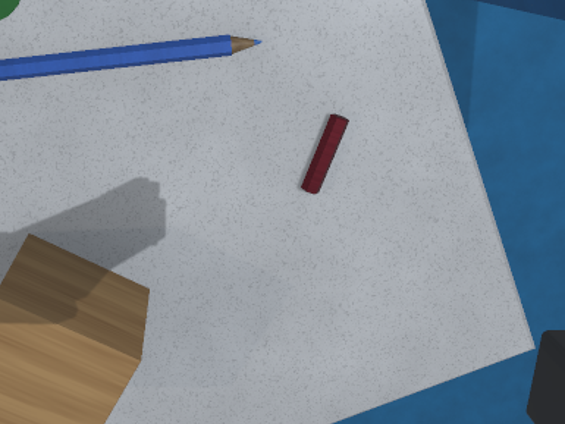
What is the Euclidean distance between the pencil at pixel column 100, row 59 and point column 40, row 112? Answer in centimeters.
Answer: Approximately 3.6 centimeters.
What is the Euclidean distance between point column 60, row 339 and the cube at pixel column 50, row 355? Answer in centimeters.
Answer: Approximately 0.8 centimeters.
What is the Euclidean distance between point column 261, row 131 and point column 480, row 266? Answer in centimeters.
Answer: Approximately 12.0 centimeters.
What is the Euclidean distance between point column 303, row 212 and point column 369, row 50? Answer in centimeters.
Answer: Approximately 7.4 centimeters.
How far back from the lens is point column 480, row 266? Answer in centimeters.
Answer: Approximately 33.2 centimeters.
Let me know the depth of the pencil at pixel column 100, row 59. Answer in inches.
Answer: Approximately 10.6 inches.
